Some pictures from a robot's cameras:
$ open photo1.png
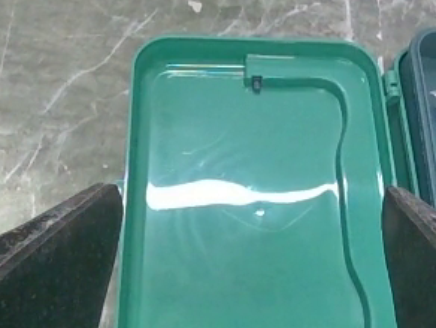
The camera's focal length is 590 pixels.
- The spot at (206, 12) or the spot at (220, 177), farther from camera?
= spot at (206, 12)
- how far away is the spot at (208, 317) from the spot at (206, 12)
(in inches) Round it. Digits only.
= 11
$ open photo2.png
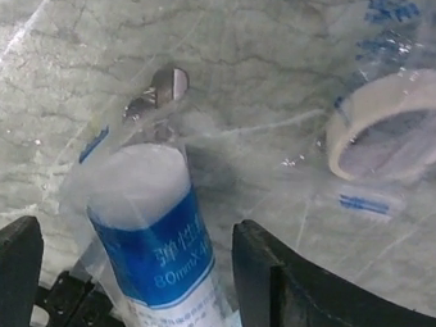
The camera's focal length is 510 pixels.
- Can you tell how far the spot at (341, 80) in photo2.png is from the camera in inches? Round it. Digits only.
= 6
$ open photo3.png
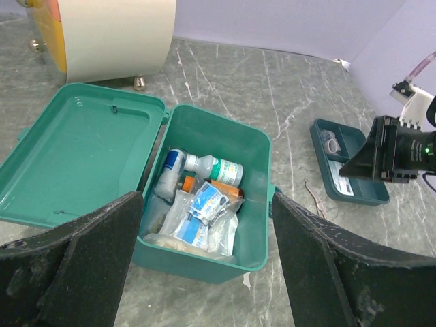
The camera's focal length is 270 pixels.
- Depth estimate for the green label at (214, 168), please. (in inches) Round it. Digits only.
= 18
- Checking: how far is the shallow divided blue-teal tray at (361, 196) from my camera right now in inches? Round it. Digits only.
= 23
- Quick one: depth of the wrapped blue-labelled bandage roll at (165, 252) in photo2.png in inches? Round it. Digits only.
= 6
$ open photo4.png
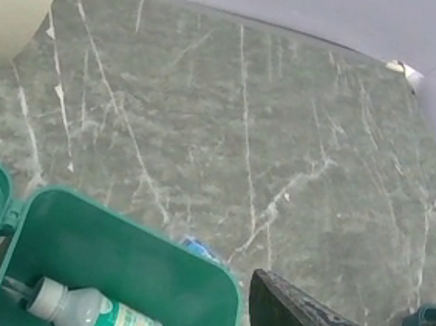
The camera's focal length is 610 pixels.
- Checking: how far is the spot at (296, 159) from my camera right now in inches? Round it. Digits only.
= 29
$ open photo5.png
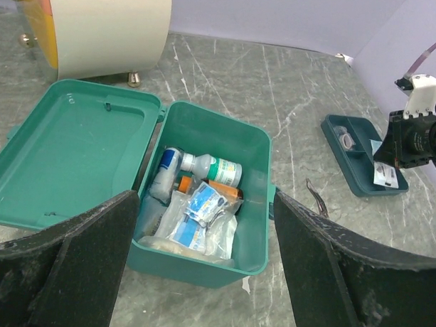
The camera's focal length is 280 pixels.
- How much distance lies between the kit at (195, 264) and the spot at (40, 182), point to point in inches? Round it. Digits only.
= 8
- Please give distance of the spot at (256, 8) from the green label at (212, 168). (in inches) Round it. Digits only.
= 20
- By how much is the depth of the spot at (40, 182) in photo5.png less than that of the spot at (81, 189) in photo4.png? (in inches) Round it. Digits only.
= 8
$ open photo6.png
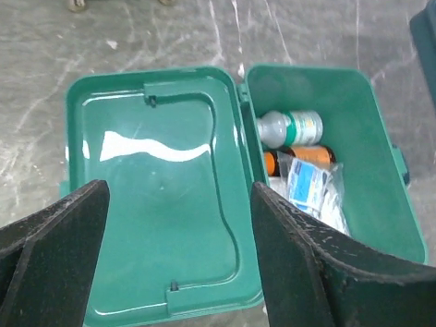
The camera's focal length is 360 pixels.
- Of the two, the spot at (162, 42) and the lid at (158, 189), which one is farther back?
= spot at (162, 42)
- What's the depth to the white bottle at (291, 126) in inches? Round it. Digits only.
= 17
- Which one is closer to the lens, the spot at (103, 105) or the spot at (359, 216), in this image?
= spot at (103, 105)
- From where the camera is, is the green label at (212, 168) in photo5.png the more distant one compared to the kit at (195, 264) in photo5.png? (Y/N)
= Y.
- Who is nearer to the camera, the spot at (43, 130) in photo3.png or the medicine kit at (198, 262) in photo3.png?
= medicine kit at (198, 262) in photo3.png
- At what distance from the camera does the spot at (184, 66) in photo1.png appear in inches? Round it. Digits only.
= 15
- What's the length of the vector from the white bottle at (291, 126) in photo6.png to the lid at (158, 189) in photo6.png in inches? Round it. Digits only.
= 8
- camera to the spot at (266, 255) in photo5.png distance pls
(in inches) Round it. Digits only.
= 12
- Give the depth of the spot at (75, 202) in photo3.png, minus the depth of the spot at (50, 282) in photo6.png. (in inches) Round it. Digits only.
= 8
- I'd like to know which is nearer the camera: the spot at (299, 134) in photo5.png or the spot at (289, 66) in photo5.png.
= spot at (299, 134) in photo5.png
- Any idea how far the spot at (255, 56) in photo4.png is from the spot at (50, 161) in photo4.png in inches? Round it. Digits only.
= 14
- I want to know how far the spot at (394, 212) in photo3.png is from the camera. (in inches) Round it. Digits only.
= 24
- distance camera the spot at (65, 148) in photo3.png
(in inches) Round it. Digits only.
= 14
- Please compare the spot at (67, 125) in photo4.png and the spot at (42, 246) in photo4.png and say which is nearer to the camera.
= spot at (42, 246) in photo4.png
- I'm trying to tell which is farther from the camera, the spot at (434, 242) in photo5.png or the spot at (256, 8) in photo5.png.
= spot at (256, 8) in photo5.png
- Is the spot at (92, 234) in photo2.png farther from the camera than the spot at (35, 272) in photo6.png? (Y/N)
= Y.
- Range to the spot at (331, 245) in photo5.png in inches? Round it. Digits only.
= 3
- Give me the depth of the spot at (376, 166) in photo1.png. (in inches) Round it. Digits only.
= 14
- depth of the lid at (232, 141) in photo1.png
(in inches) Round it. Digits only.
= 14
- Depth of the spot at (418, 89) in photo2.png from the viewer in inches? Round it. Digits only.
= 5
